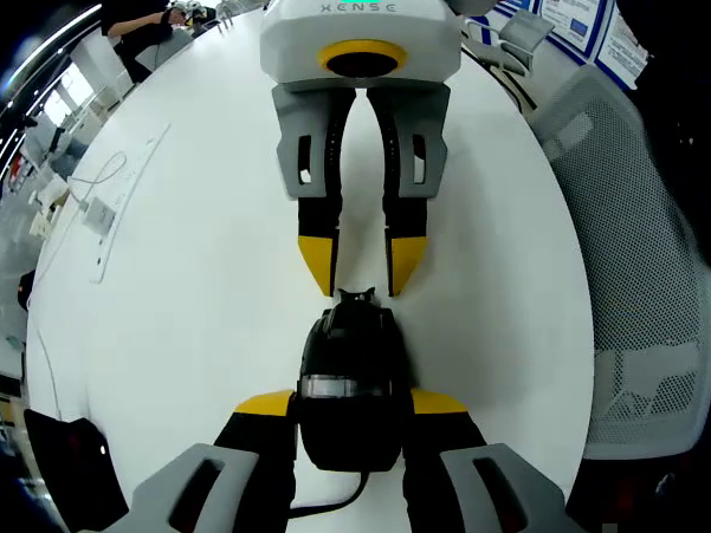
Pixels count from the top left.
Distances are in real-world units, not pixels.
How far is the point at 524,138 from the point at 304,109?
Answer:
11.9 in
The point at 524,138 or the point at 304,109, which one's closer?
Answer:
The point at 304,109
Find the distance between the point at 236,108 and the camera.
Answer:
11.8 in
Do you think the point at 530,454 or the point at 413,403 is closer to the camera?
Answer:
The point at 413,403
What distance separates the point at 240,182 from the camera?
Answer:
9.3 in
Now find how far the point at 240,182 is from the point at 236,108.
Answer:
7.1 in
